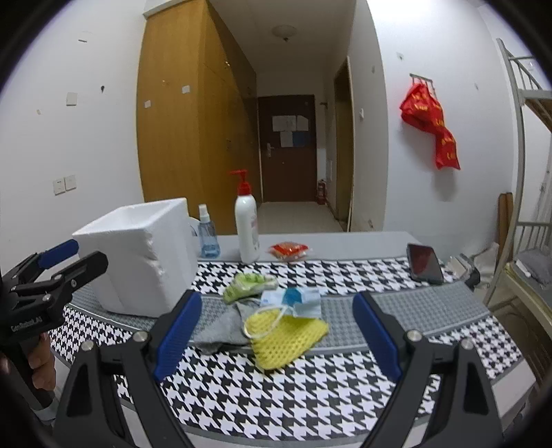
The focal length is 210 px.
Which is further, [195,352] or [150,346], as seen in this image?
[195,352]

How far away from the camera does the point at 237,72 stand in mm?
2007

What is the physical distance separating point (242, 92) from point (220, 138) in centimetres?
118.8

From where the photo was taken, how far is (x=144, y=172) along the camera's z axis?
1.421 metres

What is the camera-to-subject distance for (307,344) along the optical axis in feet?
0.790

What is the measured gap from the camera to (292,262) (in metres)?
0.460

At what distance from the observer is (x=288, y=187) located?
3.914 metres

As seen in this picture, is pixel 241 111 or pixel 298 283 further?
pixel 241 111

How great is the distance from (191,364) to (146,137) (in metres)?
1.699

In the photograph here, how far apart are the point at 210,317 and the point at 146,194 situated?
160.4cm

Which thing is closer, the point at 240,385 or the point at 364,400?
the point at 364,400

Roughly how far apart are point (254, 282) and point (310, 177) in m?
3.708

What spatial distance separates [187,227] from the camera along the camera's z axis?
391mm

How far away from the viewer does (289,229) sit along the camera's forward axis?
106.74 inches

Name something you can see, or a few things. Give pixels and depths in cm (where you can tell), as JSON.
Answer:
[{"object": "green-white cloth", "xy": [248, 284], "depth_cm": 33.4}, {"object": "white pump bottle", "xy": [247, 227], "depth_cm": 43.0}, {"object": "yellow mesh pouch", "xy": [286, 336]}, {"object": "houndstooth cloth", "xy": [293, 389], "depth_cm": 18.8}, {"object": "grey sock", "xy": [221, 327], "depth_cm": 27.5}, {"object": "light blue face mask", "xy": [297, 300], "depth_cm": 24.3}]

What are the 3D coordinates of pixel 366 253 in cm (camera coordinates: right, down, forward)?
(21.2, 4.6, 46.9)

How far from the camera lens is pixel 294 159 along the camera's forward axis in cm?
370.7

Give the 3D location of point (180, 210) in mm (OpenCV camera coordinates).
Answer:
(-175, -43, 358)
